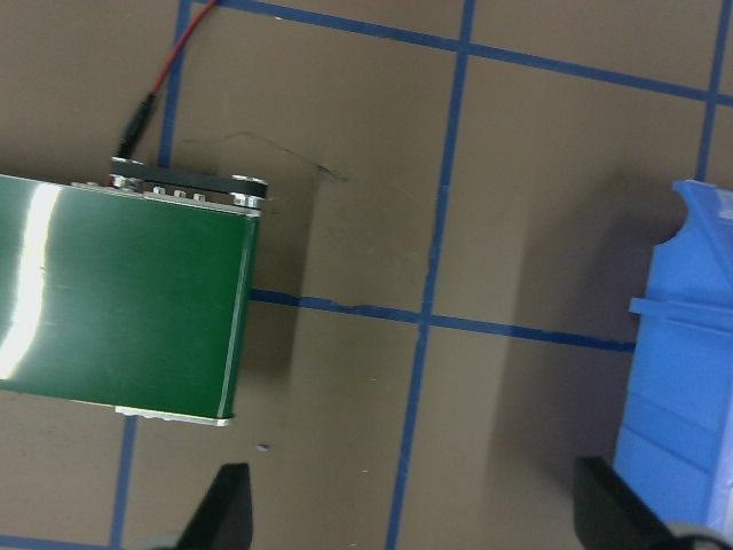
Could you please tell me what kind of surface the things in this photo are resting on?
A tan surface with blue grid lines
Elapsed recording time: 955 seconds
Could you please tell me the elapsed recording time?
955 seconds
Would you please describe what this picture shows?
A green panel-like object with a metallic edge and a red wire near it is on the left, a blue plastic object is on the right, and dark gripper fingertips show at the bottom edge.
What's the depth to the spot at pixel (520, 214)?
Its depth is about 18.4 inches.
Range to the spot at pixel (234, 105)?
17.3 inches from the camera.
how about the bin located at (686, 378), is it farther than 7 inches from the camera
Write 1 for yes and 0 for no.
1
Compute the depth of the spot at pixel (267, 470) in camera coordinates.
Roughly 18.1 inches from the viewpoint.
